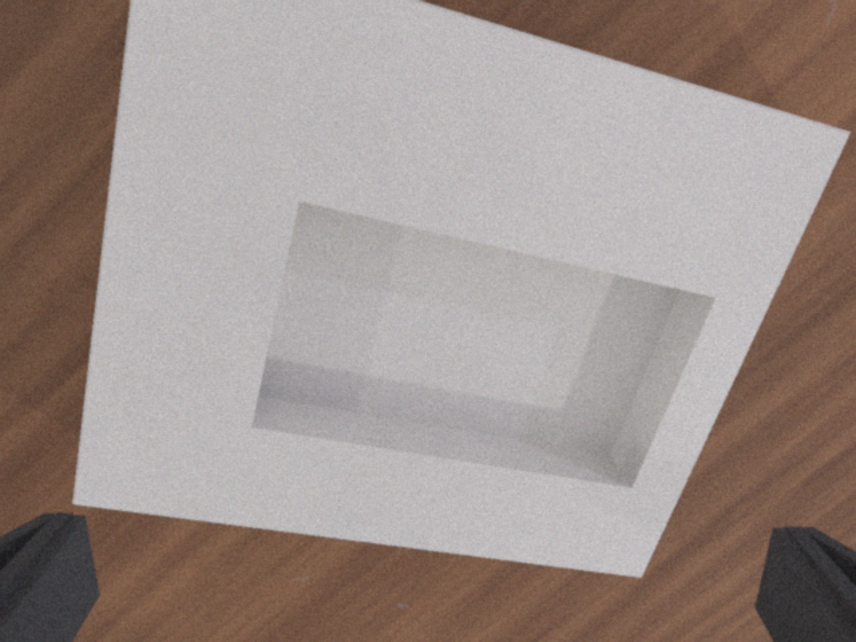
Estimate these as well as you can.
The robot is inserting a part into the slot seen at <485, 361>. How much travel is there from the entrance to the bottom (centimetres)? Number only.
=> 1.4
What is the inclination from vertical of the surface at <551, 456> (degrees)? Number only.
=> 0
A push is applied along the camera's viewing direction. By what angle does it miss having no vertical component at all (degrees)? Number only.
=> 66
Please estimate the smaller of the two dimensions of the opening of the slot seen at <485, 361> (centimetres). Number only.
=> 5.0
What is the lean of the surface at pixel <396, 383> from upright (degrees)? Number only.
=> 90
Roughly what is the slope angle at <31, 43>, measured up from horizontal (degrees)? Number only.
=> 0
